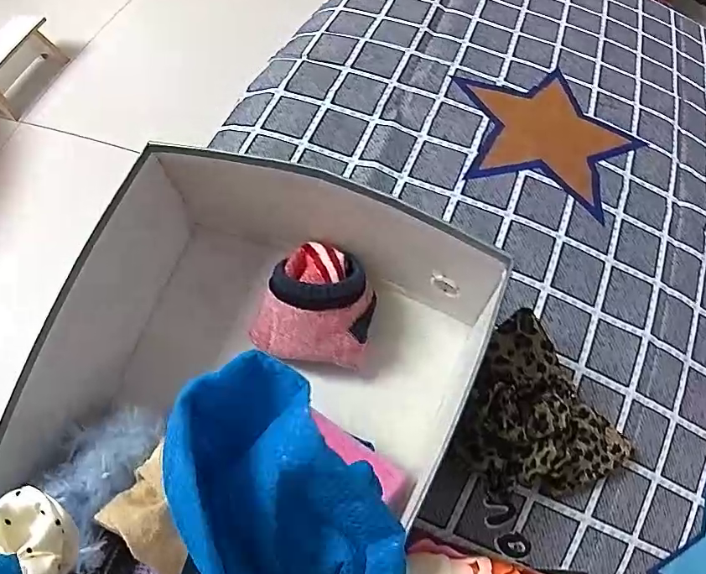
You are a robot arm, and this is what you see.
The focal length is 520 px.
Operator: distance the blue cloth located at <282, 504> and the spot at <694, 380>
1) 58 centimetres
2) 33 centimetres
Robot: 2) 33 centimetres
Operator: Please tell me the depth of the leopard-print cloth located at <533, 420> as seen from the camera.
1) 25 centimetres
2) 13 centimetres
Robot: 1) 25 centimetres
Operator: Estimate the distance that separates the spot at <443, 409> and the grey checked tablecloth located at <659, 244>.
1) 3 centimetres
2) 11 centimetres
3) 22 centimetres
4) 5 centimetres
Robot: 3) 22 centimetres
Operator: Guess how far the spot at <694, 380> is from the lens.
1) 99 centimetres
2) 54 centimetres
3) 30 centimetres
4) 180 centimetres
Robot: 3) 30 centimetres
